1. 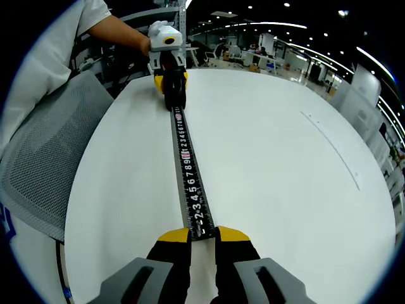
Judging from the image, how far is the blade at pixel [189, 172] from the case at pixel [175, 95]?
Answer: It comes to 172mm.
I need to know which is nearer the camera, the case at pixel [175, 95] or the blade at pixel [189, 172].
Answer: The blade, it seems.
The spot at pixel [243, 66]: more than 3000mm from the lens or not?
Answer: yes
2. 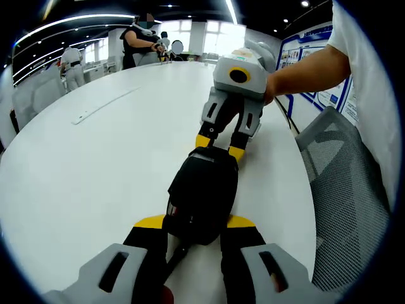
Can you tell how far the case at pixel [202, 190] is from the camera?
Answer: Maybe 81mm.
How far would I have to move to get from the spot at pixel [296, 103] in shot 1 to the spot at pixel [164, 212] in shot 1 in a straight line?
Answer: About 483mm apart.
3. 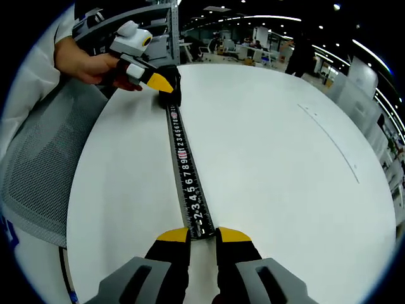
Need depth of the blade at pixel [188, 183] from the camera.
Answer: 147mm.
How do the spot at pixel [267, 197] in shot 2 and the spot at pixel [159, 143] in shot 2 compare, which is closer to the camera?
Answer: The closer one is the spot at pixel [267, 197] in shot 2.
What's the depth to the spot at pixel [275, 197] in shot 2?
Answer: Estimated at 181mm.
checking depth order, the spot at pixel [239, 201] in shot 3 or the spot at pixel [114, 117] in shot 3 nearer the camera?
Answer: Looks like the spot at pixel [239, 201] in shot 3.
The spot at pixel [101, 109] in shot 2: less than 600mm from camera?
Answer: yes
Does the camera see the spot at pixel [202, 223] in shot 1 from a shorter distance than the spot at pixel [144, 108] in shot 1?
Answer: yes
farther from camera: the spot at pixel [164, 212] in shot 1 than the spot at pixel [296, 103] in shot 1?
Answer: no
